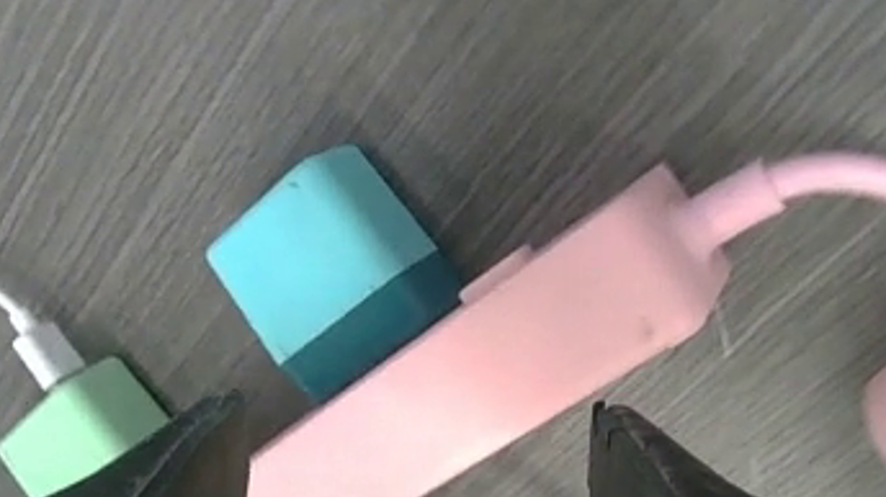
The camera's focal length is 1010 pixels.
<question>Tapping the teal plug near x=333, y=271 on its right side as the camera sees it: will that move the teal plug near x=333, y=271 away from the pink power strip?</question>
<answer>Yes</answer>
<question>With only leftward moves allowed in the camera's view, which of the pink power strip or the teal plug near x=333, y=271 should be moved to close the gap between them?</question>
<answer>The pink power strip</answer>
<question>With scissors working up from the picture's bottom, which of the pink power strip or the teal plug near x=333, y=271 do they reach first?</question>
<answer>The pink power strip</answer>
